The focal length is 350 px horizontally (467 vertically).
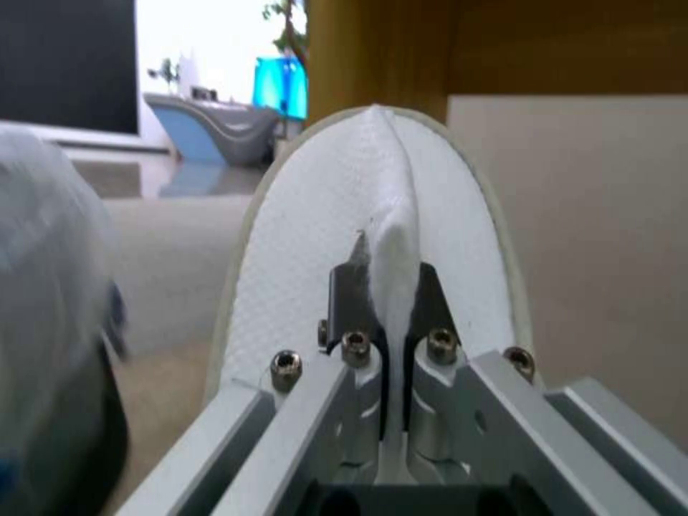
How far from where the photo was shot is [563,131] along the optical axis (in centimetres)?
85.7

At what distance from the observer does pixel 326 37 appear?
1.589 feet

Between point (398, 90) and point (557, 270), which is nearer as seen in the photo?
point (398, 90)

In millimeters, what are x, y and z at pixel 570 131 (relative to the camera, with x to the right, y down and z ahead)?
(554, -233, 848)

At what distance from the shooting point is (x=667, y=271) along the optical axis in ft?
2.51

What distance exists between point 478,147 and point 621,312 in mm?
469

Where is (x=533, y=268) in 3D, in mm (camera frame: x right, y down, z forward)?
(513, 21, 943)

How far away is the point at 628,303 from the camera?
0.82m

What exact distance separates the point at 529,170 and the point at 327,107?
66.2 centimetres

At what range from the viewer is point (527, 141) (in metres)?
0.92

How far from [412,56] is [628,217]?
59.1 centimetres

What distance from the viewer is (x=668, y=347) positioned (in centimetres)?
77.7

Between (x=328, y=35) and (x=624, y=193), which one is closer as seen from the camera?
(x=328, y=35)

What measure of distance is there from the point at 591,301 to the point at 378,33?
0.73 metres

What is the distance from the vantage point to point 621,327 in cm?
82.8

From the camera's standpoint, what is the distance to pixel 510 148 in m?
0.95

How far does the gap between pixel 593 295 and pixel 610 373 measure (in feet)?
0.48

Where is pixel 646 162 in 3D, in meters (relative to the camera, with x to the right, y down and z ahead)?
(0.663, -0.158, 0.759)

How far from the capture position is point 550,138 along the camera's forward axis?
2.884 feet

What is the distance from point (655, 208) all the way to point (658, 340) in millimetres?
225

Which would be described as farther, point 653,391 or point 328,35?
point 653,391
